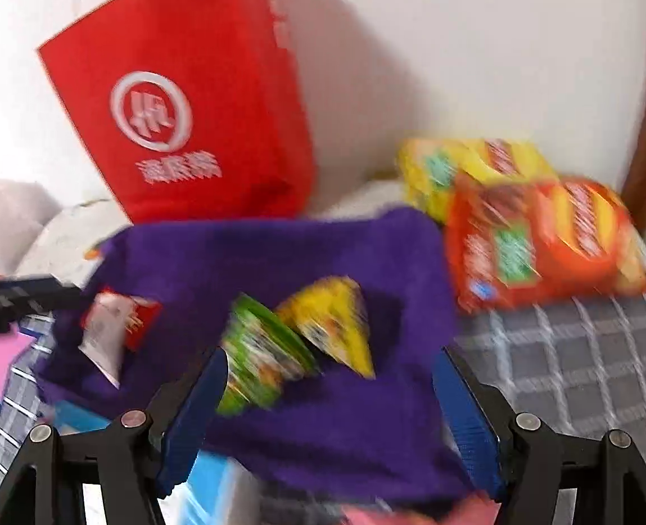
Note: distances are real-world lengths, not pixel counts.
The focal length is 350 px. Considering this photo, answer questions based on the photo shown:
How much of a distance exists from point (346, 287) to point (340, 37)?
27.5cm

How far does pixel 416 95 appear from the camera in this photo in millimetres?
352

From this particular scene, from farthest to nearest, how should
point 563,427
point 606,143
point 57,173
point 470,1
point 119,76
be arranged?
point 57,173, point 606,143, point 470,1, point 119,76, point 563,427

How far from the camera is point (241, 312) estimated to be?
0.735ft

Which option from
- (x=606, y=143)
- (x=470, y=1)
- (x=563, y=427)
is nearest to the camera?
(x=563, y=427)

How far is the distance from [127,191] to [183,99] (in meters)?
0.153

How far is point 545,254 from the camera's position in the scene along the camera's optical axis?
22.6 cm

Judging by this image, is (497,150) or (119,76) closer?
(119,76)

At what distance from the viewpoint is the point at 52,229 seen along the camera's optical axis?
0.476 meters

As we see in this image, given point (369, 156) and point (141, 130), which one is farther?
point (369, 156)

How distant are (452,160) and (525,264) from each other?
12.8 cm

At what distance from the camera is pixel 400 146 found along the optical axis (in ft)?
1.315

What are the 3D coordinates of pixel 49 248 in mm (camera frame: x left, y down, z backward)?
(448, -21, -434)

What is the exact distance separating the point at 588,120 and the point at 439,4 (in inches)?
9.80

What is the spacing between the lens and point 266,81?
247 mm

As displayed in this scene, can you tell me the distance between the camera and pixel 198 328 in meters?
0.284

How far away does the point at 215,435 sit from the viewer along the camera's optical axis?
0.217 m

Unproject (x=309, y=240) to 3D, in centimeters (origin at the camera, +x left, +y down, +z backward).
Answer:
(1.2, -1.9, -30.6)

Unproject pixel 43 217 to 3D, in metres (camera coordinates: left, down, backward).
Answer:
(0.565, -0.089, -0.526)

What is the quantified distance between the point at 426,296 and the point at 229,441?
0.172 meters

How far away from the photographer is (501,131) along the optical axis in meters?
0.366

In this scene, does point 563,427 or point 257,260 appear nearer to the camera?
point 563,427

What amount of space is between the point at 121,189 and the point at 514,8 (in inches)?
19.08
